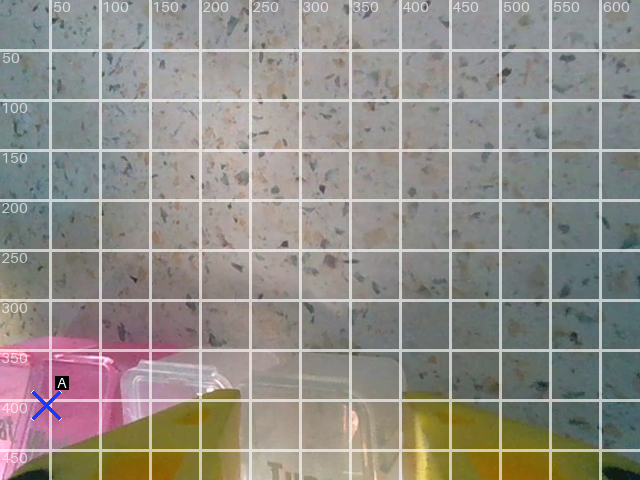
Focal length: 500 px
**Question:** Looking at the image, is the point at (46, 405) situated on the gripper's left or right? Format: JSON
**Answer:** {"result": "left"}

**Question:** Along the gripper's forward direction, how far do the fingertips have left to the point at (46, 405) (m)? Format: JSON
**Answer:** {"result_m": 0.017}

